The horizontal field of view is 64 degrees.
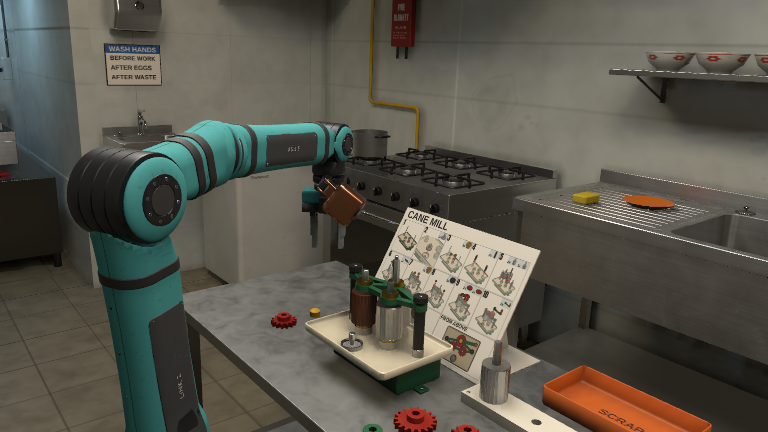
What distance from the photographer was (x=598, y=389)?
122.9 centimetres

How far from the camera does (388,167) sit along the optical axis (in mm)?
2966

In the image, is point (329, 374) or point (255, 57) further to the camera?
point (255, 57)

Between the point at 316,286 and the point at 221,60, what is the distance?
2.568m

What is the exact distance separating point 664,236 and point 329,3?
3.014 meters

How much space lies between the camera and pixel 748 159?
89.94 inches

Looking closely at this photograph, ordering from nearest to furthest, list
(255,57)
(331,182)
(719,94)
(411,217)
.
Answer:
(331,182) → (411,217) → (719,94) → (255,57)

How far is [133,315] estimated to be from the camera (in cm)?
81.7

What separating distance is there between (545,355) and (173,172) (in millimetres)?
2155

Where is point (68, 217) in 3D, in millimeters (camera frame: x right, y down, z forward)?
(-2042, 10, 3947)

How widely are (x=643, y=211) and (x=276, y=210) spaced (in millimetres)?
2106

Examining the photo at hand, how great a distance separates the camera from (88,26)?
3333 millimetres

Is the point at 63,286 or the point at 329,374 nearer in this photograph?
the point at 329,374

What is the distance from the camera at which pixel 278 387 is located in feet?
3.943

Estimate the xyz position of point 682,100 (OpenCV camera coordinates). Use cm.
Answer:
(119.6, -46.3, 244.3)

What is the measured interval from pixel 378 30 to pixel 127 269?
10.834 ft

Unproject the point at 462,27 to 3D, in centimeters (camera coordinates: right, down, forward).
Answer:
(42.4, -101.8, 329.4)

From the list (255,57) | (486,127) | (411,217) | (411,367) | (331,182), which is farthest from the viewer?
(255,57)

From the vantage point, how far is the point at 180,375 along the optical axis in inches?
35.18

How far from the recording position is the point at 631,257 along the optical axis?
204.1 centimetres

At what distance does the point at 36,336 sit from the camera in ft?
9.977

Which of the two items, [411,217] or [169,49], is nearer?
[411,217]

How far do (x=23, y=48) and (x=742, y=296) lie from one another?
4666 millimetres
